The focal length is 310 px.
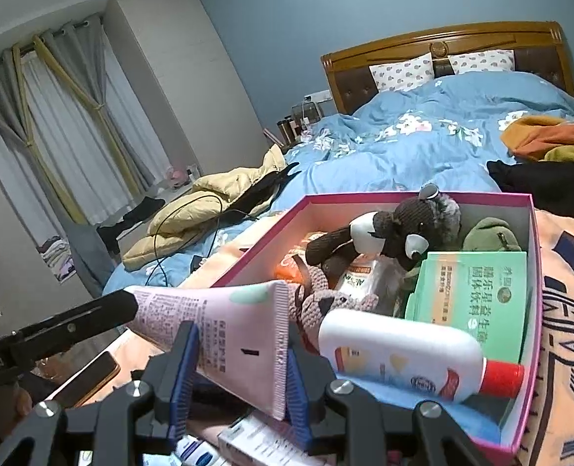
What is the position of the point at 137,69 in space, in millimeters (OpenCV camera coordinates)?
(-1171, -1396, 2049)

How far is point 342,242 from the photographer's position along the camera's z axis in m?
0.32

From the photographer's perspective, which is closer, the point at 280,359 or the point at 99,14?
the point at 280,359

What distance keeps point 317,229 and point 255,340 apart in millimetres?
316

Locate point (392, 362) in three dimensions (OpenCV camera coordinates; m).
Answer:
(0.068, 0.078, 0.170)

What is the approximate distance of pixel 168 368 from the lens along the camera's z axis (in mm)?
81

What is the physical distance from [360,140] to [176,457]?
1.41 metres

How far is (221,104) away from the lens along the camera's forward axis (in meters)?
2.50

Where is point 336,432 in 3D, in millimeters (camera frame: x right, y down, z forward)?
(15, 50, 66)

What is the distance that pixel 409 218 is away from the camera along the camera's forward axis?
27.4 centimetres

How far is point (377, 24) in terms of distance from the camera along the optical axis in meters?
1.65

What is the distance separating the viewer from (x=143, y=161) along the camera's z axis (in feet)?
7.69

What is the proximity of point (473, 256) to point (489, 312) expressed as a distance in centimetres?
4.6

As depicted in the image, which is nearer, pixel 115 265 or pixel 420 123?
pixel 420 123

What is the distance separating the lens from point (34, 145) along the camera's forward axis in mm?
1628

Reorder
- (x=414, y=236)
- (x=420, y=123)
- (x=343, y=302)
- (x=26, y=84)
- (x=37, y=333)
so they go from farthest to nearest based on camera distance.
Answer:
1. (x=26, y=84)
2. (x=420, y=123)
3. (x=414, y=236)
4. (x=343, y=302)
5. (x=37, y=333)

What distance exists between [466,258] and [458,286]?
0.02 metres

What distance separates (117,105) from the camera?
6.974 feet

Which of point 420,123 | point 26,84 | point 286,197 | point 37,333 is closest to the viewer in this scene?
point 37,333

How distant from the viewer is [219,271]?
53.1 cm

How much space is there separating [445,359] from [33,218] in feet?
8.23

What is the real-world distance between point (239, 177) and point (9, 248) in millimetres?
1685

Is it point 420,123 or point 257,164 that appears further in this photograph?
point 257,164
